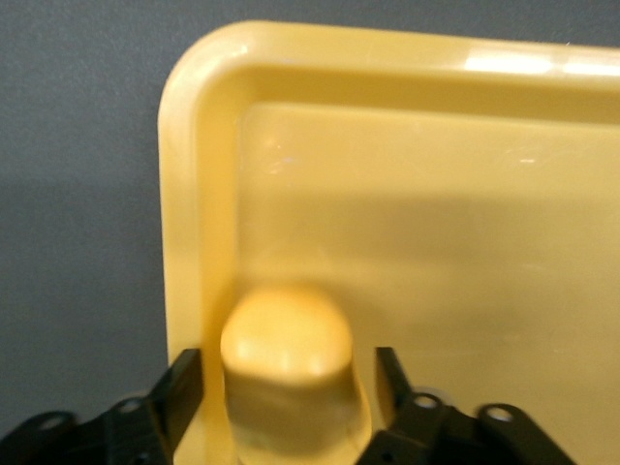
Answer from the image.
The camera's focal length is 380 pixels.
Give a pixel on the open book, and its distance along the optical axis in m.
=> The camera can't see the open book from here.
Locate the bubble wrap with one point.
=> I can't tell, because I don't see any bubble wrap.
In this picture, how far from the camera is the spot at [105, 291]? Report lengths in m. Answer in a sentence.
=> It's roughly 0.183 m from the lens.
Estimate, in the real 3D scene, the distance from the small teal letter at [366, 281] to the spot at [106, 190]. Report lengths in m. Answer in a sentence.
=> No small teal letter in view, so I can't say.
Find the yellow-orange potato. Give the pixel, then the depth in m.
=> [287, 334], 0.140 m
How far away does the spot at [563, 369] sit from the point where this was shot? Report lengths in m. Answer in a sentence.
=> The depth is 0.202 m.
